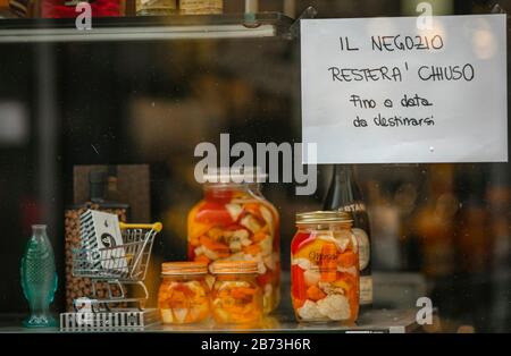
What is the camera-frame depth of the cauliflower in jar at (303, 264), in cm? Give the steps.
Opposite edges: (292, 260), (313, 266)
Real size parallel to the image plane ≈ 4.7 cm
Size in pixels = √((313 − 292)² + (266 − 260)²) = 22 px
Focal length ≈ 1200 px
Depth = focal length × real size / size in pixels = 1200 × 4.7 / 22 = 256.4 cm
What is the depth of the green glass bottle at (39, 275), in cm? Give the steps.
Opposite edges: (39, 224), (38, 327)
Real size parallel to the image plane ≈ 24.1 cm
Size in pixels = √((39 − 38)² + (327 − 224)²) = 103 px
Depth = focal length × real size / size in pixels = 1200 × 24.1 / 103 = 280.8 cm
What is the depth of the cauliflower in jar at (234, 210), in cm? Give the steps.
Opposite edges: (227, 204), (237, 220)
Real size parallel to the image plane ≈ 4.3 cm
Size in pixels = √((237 − 227)² + (220 − 204)²) = 19 px
Depth = focal length × real size / size in pixels = 1200 × 4.3 / 19 = 271.6 cm
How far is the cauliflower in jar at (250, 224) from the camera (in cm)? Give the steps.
Opposite edges: (241, 218), (260, 230)
Real size parallel to the image plane ≈ 5.0 cm
Size in pixels = √((260 − 241)² + (230 − 218)²) = 22 px
Depth = focal length × real size / size in pixels = 1200 × 5.0 / 22 = 272.7 cm
